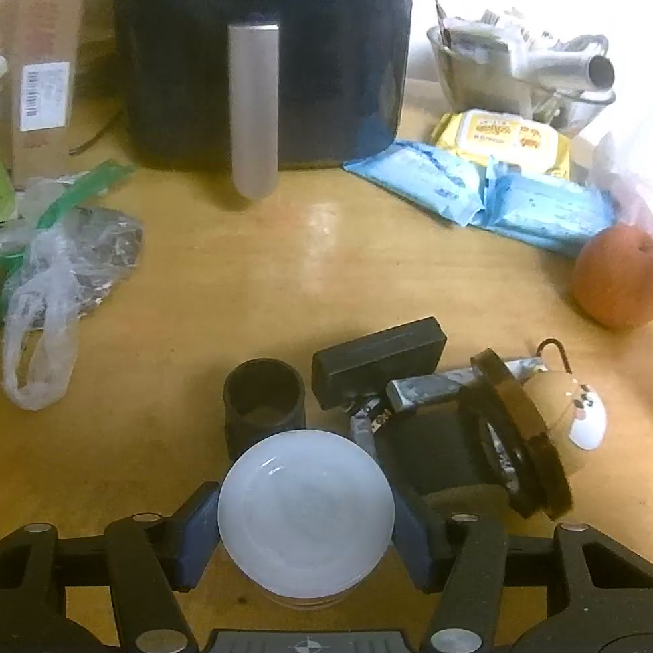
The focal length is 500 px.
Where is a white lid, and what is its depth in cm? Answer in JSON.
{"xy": [306, 506], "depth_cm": 13.4}
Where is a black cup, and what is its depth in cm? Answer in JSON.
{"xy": [265, 389], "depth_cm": 23.8}
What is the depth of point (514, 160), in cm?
39.3
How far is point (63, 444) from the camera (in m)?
0.26
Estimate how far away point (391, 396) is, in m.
0.25
